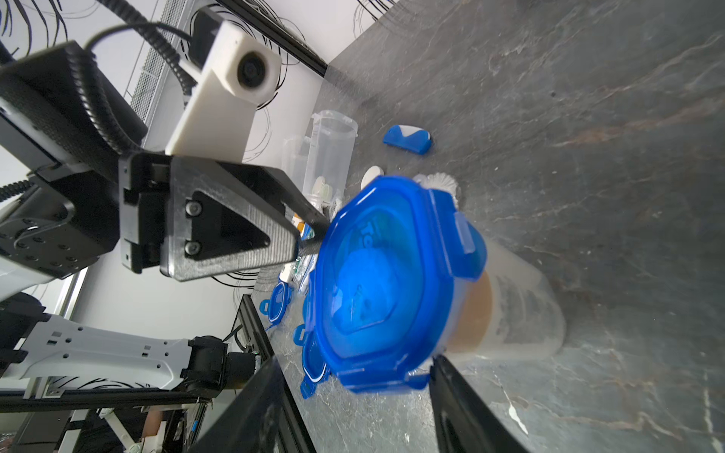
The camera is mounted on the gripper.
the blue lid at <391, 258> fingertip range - 41 mm
